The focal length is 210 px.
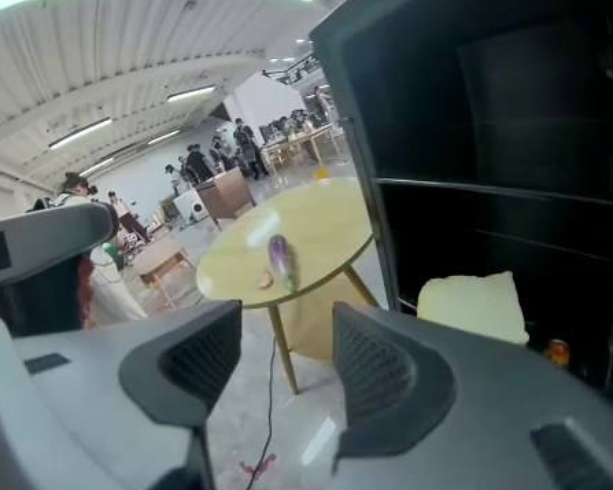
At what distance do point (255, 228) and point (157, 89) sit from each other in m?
4.421

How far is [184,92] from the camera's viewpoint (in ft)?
9.771

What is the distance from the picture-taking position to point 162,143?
4.139 m

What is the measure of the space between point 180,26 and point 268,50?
236.2cm

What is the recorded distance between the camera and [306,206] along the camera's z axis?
0.655m

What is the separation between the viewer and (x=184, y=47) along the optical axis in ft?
6.228

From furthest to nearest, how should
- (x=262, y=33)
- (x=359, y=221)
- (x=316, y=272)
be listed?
(x=262, y=33) → (x=359, y=221) → (x=316, y=272)

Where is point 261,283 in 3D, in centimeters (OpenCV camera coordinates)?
(-9.3, 8.2, 43.0)

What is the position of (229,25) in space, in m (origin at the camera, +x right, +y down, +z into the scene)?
(-1.100, -3.227, 1.878)

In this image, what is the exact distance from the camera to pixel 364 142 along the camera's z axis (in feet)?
0.707

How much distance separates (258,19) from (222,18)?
28.28 inches

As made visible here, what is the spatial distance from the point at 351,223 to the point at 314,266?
0.147 metres

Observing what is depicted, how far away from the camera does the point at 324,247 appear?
45.0 centimetres

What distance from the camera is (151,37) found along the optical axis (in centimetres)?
132.4

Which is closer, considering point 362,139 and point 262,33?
point 362,139

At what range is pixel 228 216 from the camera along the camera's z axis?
2880mm

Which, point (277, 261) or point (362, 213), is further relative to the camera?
point (362, 213)
